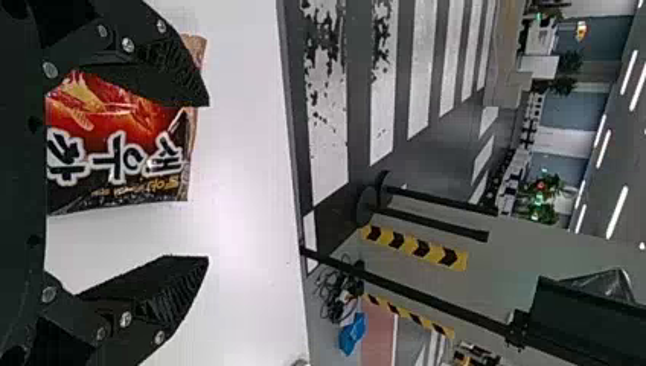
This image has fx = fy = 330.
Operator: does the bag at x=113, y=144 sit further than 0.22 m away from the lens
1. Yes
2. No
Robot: 1. Yes
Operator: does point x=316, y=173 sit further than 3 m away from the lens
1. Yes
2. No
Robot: 2. No
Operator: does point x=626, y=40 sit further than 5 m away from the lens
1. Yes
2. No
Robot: 1. Yes
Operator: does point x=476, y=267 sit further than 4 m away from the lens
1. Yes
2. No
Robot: 2. No
